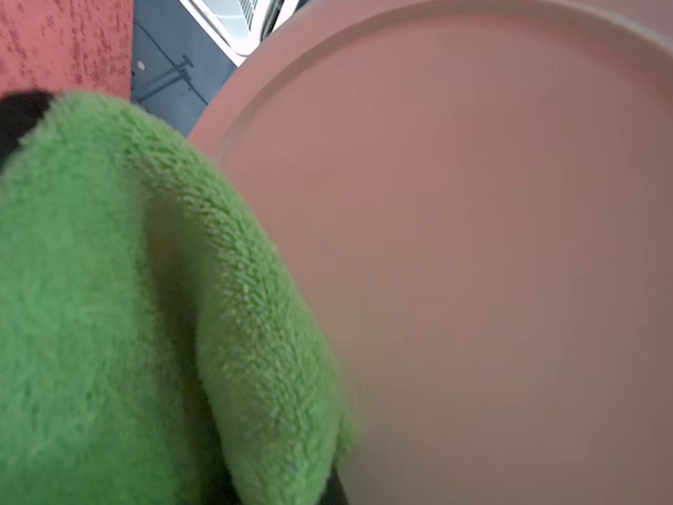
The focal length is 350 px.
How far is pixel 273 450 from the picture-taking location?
0.063 m

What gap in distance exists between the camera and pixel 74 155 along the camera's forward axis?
5.6 cm

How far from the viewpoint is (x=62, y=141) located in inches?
2.16

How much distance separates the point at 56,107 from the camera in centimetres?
5.5

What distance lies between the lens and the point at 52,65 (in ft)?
1.474

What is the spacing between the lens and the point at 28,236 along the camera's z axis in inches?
2.07

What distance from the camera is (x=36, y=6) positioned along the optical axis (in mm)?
363

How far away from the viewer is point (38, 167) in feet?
0.172
